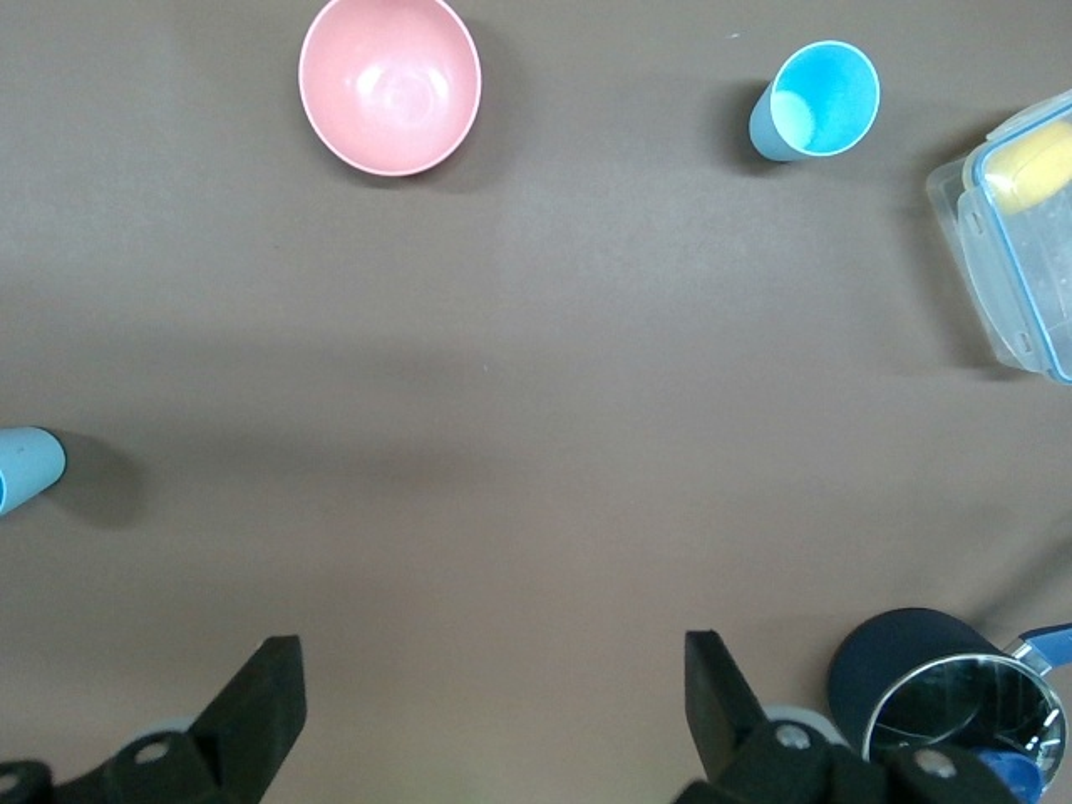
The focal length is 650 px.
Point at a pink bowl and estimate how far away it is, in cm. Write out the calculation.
Location: (389, 67)
Opposite edges: (300, 87), (479, 87)
Size in the image = 479 - 300 = 179 px
Real size ≈ 13.3 cm
Depth = focal length × real size / size in the image = 650 × 13.3 / 179 = 48.3 cm
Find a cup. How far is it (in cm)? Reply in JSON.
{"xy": [816, 109], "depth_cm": 51.5}
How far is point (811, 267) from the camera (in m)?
0.55
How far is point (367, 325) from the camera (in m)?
0.56
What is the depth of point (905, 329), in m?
0.56
